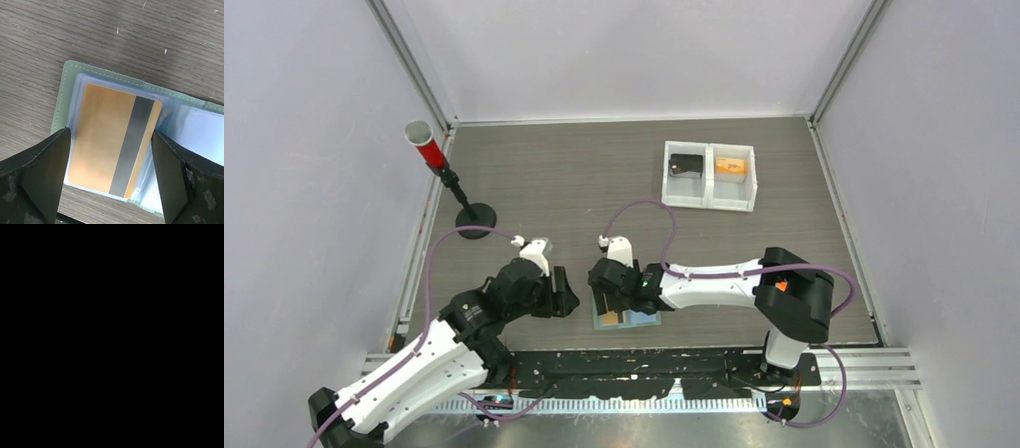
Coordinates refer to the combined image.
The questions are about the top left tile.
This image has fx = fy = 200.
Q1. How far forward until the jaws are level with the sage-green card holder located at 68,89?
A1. around 2.9 cm

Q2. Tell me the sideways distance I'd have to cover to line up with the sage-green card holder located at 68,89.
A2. left 3.1 cm

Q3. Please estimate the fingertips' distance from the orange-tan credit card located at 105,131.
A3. around 0.4 cm

